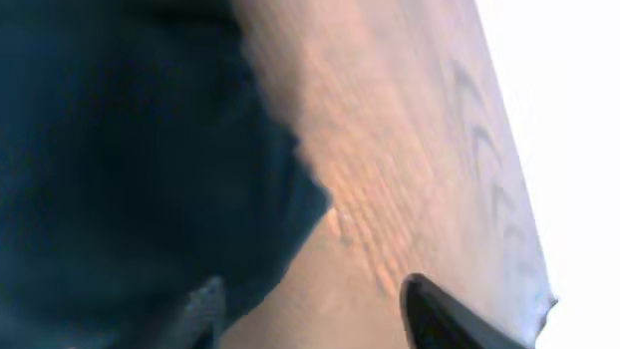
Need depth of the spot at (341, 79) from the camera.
27.1 cm
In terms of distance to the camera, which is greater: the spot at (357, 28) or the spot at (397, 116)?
the spot at (397, 116)
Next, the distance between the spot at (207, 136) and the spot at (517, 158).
51.3 cm
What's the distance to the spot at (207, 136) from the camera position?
20.9 cm
